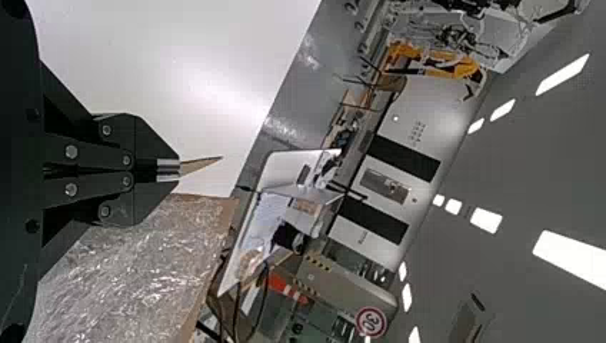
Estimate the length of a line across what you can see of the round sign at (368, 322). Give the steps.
Physical size ≈ 44.5 cm
Edges: (356, 322), (386, 322)
Size in the image = 386 − 356 = 30 px
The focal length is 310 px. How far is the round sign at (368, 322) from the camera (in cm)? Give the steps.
Depth = focal length × physical size / size in the image = 310 × 44.5 / 30 = 459.8 cm
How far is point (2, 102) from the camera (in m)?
0.089
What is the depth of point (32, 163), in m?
0.095
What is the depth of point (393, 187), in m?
10.493
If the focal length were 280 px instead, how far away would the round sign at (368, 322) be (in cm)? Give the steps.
Depth = focal length × physical size / size in the image = 280 × 44.5 / 30 = 415.3 cm
